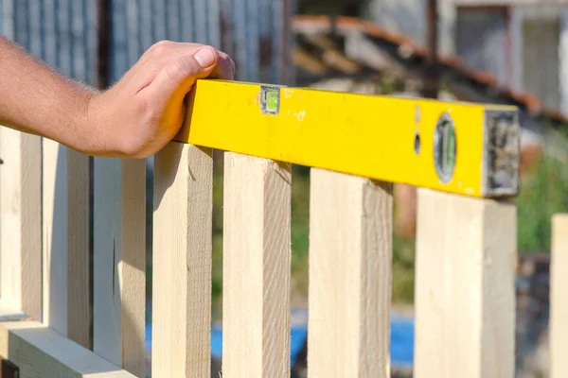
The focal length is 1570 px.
the yellow spirit level at (362,133) depth estimate (metres) = 1.05
pixel (126,304) depth estimate (metres) = 1.37
pixel (234,289) depth estimate (metres) = 1.20
pixel (474,202) depth estimate (metres) = 0.97
pixel (27,106) depth estimate (metres) = 1.23
